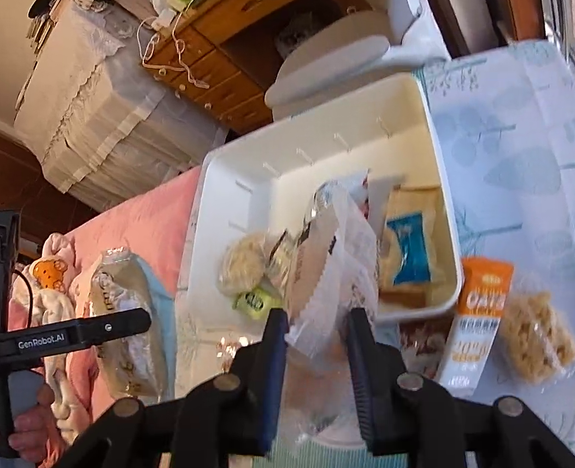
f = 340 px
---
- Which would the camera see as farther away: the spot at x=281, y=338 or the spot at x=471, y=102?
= spot at x=471, y=102
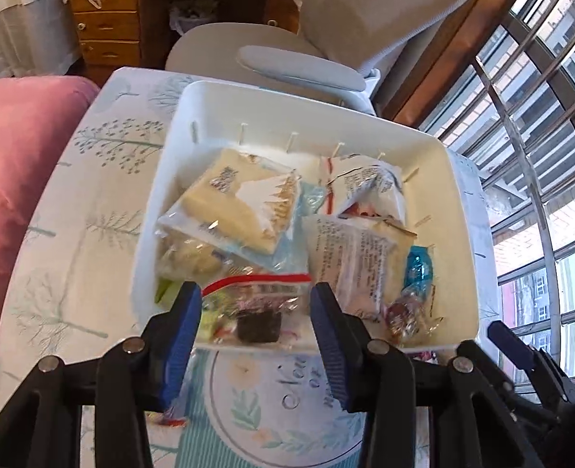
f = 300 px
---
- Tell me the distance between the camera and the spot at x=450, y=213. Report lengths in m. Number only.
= 0.311
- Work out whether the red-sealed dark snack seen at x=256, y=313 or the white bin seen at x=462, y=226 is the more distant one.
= white bin
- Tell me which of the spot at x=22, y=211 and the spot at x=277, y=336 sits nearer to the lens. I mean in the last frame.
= spot at x=277, y=336
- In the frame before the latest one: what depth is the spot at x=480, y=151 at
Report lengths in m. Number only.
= 0.320
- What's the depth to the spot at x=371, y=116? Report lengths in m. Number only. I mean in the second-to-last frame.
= 0.374
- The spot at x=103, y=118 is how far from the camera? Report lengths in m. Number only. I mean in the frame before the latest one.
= 1.455
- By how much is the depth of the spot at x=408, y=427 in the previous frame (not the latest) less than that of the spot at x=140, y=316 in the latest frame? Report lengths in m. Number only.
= 0.128
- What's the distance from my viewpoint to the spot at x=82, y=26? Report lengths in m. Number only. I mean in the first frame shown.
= 1.093
